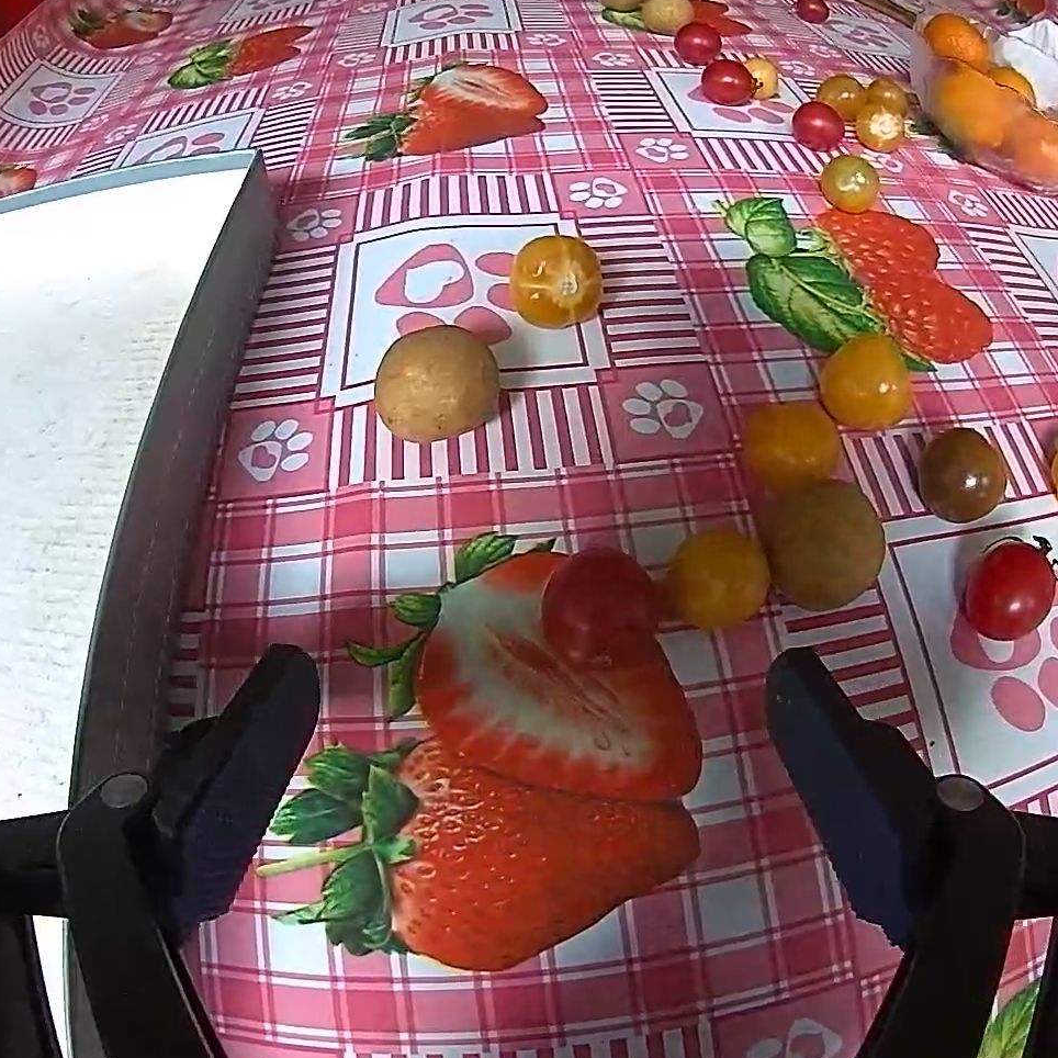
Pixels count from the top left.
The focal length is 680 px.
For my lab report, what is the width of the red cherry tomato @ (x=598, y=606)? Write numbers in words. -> Twenty-two millimetres.
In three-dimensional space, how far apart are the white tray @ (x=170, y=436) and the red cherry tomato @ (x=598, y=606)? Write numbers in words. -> Ninety-three millimetres.
